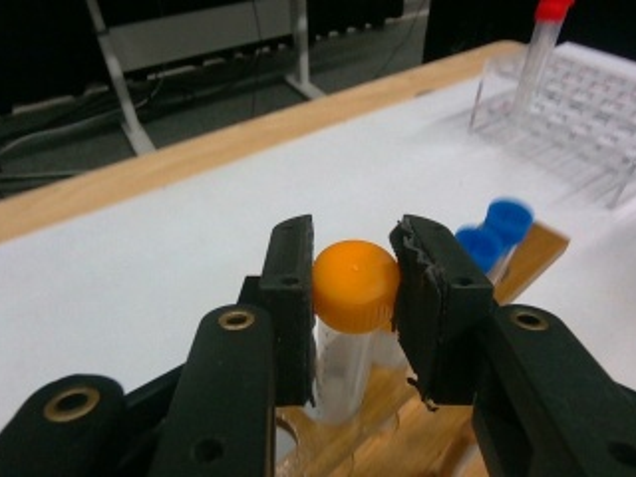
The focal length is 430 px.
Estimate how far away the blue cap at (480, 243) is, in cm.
14.6
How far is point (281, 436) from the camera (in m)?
0.14
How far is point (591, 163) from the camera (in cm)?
35.8
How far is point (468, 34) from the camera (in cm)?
146.7
